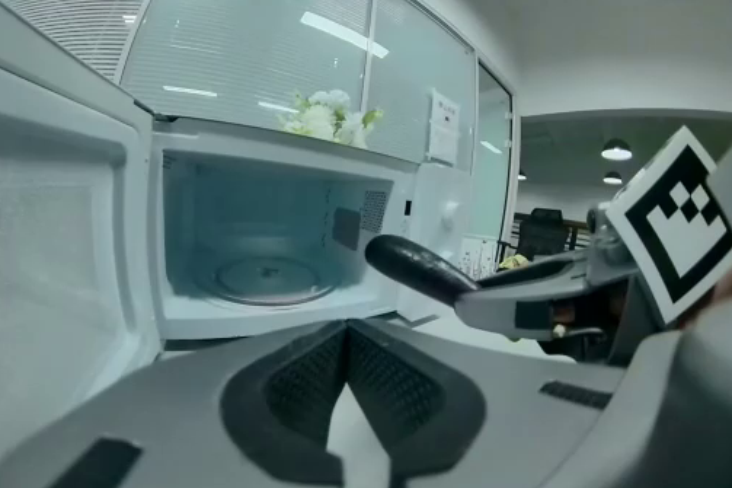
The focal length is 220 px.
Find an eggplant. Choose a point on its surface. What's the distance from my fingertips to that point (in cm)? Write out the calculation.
Where the fingertips would meet: at (358, 315), depth ≈ 11.0 cm
Eggplant: at (418, 264), depth ≈ 18.3 cm
Forward = object depth - fingertip depth = 18.3 - 11.0 = 7.3 cm
Right of the fingertips ≈ 5.7 cm
Down from the fingertips ≈ -1.0 cm
Total distance = √(forward² + right² + down²) = √(7.3² + 5.7² + (-1.0)²) = 9.3 cm
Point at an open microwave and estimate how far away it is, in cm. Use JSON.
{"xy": [255, 236], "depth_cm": 48.2}
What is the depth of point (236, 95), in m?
0.761
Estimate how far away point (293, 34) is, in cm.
81.7
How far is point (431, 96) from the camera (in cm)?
126.1
